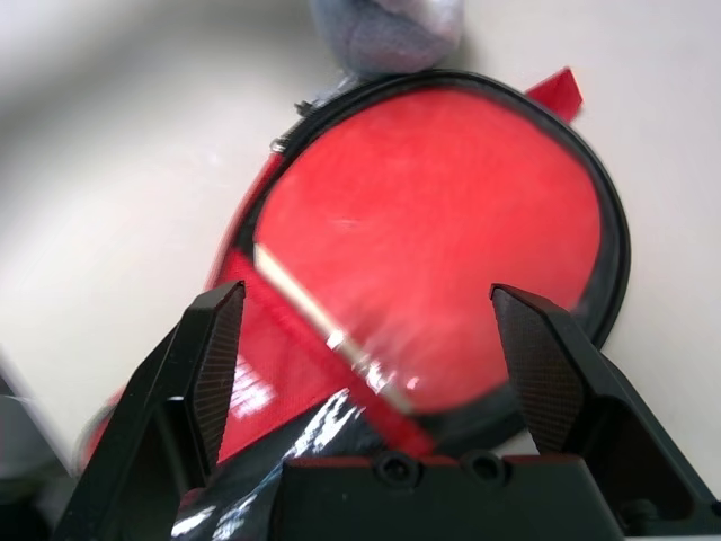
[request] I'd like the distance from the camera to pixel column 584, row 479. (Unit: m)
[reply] About 0.062 m.
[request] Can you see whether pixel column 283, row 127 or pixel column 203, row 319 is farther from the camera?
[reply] Pixel column 283, row 127.
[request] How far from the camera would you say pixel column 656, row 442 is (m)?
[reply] About 0.072 m.
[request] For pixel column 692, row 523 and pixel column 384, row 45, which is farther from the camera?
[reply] Pixel column 384, row 45.
